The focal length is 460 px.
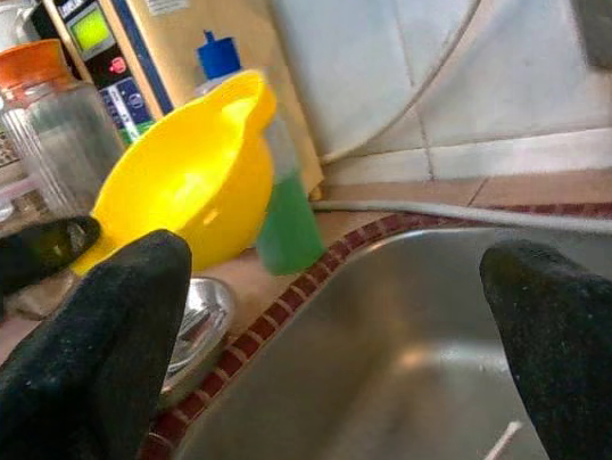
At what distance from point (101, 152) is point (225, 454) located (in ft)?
0.984

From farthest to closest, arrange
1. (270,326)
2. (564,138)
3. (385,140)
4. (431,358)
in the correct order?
(385,140), (431,358), (564,138), (270,326)

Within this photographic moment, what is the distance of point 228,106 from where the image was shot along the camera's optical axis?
0.891 ft

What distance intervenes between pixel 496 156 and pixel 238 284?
271 millimetres

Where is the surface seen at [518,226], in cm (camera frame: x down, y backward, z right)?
(-0.4, -36.6, 16.8)

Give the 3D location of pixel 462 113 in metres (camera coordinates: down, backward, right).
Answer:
(-0.111, -0.435, 0.148)

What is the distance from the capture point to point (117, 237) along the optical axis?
0.893ft

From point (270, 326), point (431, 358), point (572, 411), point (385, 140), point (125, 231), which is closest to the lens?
point (572, 411)

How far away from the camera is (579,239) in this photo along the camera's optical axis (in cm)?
34.1

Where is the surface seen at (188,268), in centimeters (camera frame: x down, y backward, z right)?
(0.8, -9.7, -2.5)

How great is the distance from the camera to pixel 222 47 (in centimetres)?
34.6

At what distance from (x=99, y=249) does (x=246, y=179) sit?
0.342 feet

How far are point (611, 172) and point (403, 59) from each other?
0.676 ft

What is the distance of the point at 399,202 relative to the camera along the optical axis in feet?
1.461

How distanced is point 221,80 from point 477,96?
0.234 meters

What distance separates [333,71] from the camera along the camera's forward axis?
48.9cm

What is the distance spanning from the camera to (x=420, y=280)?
429 mm

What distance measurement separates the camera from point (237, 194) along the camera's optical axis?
22.7 centimetres

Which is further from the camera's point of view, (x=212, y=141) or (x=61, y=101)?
(x=61, y=101)

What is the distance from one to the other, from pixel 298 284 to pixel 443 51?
9.24 inches

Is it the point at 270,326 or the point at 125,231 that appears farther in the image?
the point at 270,326

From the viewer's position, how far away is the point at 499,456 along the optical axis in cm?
36.5

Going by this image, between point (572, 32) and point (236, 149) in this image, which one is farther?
point (572, 32)
